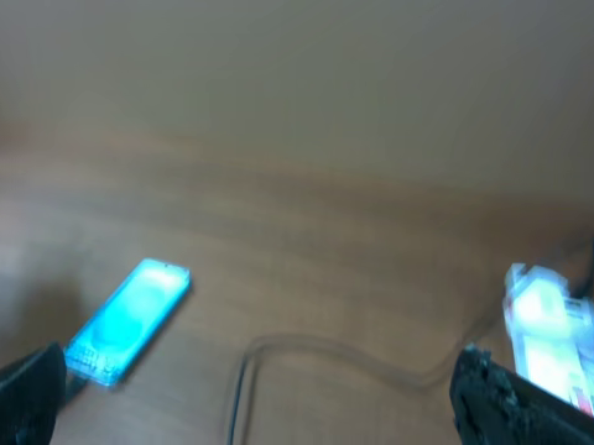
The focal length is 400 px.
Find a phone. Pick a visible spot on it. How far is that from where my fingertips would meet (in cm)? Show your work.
Where the fingertips would meet: pixel (258, 368), depth ≈ 9.5 cm
Phone: pixel (108, 345), depth ≈ 39.0 cm
Forward = object depth - fingertip depth = 39.0 - 9.5 = 29.5 cm
Right of the fingertips ≈ -14.7 cm
Down from the fingertips ≈ 8.7 cm
Total distance = √(forward² + right² + down²) = √(29.5² + (-14.7)² + 8.7²) = 34.1 cm
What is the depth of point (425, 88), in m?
0.560
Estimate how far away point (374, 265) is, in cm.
49.0
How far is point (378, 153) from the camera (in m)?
0.642
